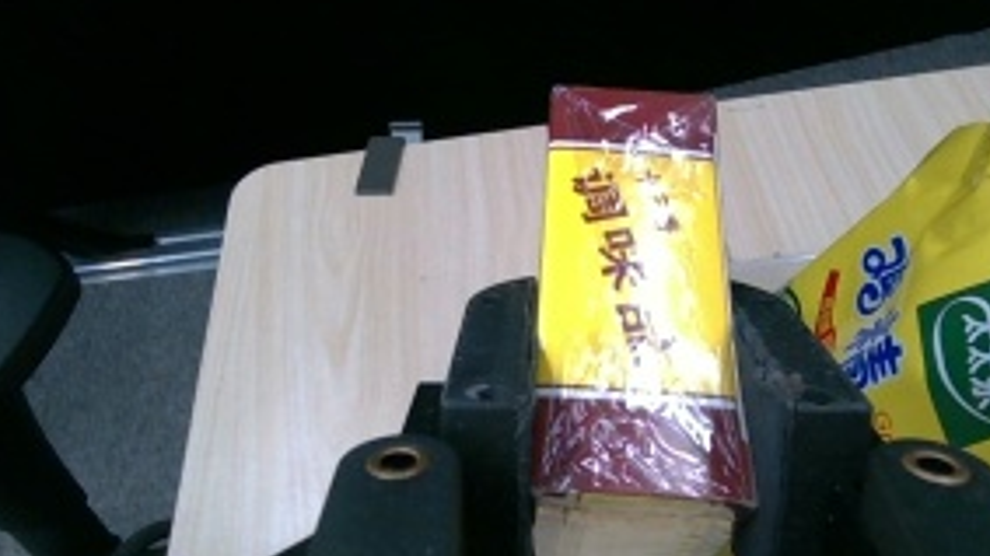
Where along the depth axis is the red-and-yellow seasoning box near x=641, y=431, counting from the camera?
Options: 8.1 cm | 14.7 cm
8.1 cm

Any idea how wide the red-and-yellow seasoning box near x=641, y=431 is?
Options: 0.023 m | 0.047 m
0.023 m

